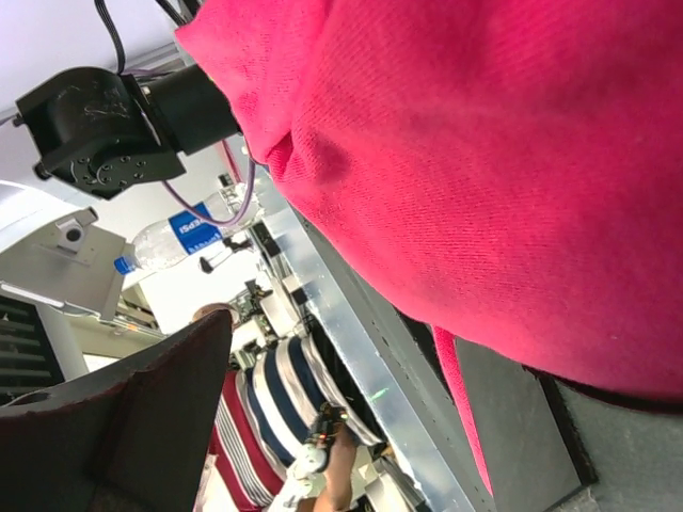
point <350, 191> observed depth = 90 mm
spatial distance point <193, 452> to point <435, 361> = 173 mm
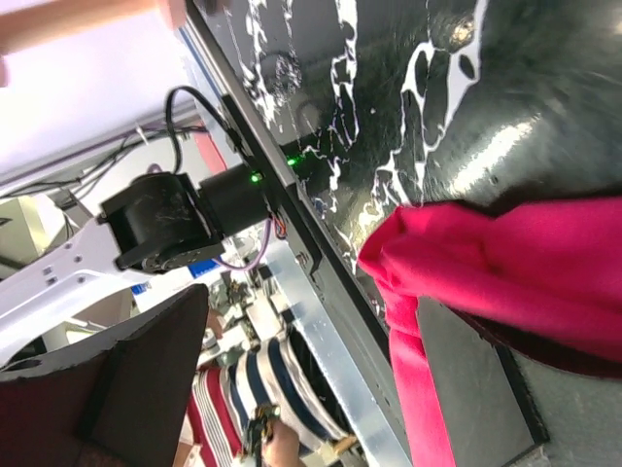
point <471, 445> observed depth = 98 mm
spatial distance point <434, 396> to point <550, 303> = 75 mm
